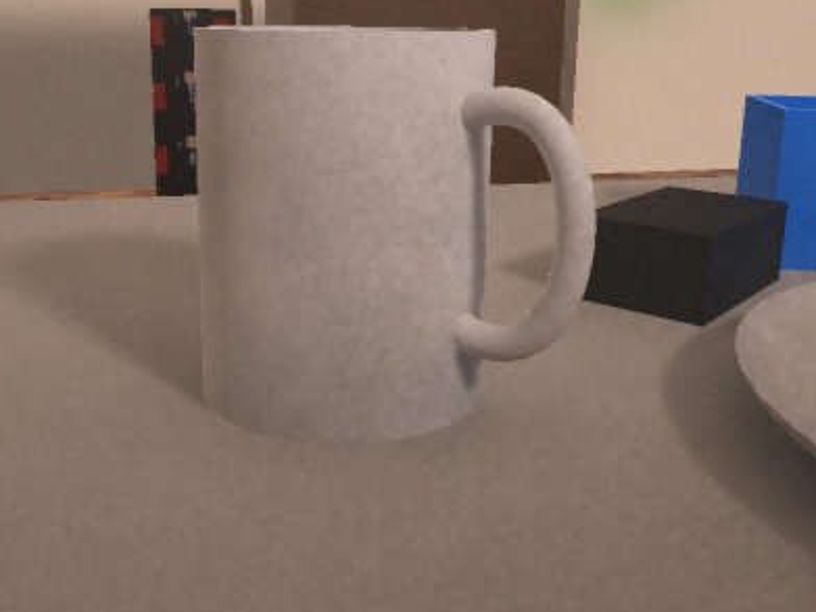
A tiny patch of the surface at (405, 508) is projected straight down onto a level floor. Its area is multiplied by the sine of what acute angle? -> 90 deg
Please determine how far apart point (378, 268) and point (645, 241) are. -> 160 mm
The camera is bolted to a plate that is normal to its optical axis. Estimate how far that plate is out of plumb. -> 18 deg
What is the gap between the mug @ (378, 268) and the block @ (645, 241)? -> 90 mm
